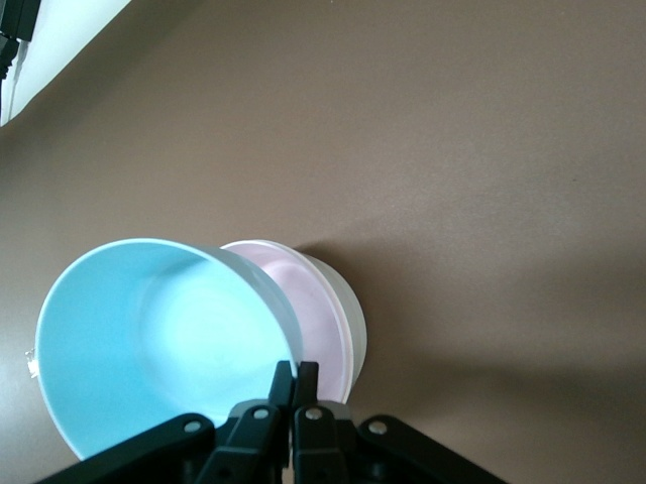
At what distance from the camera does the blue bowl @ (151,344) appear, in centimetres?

Approximately 20.0 centimetres

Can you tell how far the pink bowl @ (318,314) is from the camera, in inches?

Approximately 8.9 inches

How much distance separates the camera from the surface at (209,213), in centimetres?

Approximately 30.7 centimetres

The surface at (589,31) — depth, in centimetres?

Approximately 18.6 centimetres

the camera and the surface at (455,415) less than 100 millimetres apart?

No

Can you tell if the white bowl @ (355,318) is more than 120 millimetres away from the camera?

Yes

